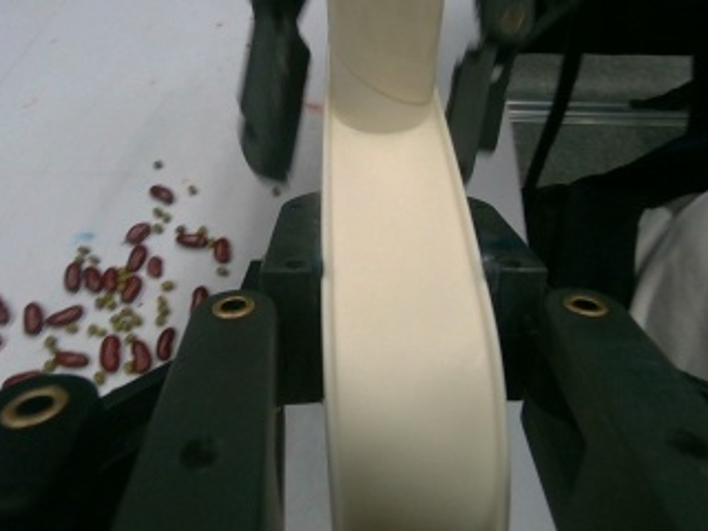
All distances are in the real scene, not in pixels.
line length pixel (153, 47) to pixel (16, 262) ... 193 millimetres.
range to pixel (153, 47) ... 354 millimetres.
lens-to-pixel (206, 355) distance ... 66 millimetres.
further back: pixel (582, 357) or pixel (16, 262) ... Pixel (16, 262).
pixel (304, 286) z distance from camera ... 80 millimetres.
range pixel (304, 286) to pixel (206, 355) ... 21 millimetres.
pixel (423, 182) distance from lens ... 92 millimetres.
